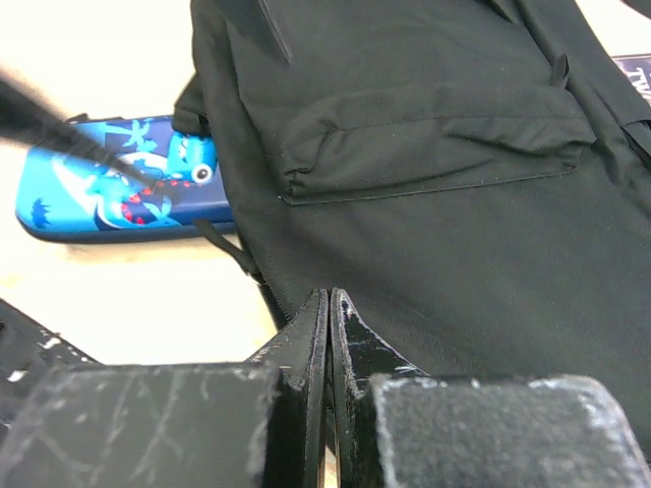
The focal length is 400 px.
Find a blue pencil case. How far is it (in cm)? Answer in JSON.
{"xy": [71, 200], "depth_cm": 28.7}
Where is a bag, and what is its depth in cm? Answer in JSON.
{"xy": [441, 162], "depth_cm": 27.7}
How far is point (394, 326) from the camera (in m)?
0.24
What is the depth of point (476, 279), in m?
0.26
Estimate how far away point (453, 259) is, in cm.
26.2
